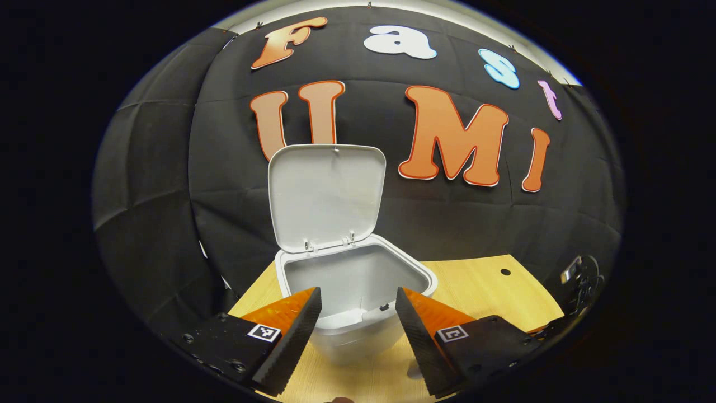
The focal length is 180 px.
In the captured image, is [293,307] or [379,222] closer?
[293,307]

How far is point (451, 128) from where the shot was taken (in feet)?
1.450

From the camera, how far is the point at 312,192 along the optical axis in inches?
12.00

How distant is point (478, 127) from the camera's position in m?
0.428

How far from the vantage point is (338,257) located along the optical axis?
0.378 meters

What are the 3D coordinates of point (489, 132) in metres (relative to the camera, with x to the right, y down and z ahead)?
(0.430, -0.274, 0.429)

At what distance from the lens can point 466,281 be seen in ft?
1.843

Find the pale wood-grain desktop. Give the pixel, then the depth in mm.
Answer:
(475, 280), 560 mm

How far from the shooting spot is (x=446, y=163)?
495 mm

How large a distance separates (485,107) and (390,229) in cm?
59.9

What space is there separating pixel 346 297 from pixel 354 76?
2.416 feet

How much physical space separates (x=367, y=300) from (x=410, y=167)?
0.480 metres

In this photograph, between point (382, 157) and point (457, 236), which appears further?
point (457, 236)

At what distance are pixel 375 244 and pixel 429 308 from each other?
1.000 ft

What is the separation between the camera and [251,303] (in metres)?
0.458

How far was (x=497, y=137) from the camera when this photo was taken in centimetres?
43.1

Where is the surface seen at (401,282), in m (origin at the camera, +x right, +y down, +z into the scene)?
(0.094, 0.189, 0.352)

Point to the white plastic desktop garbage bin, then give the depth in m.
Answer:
(358,280), 0.457 m
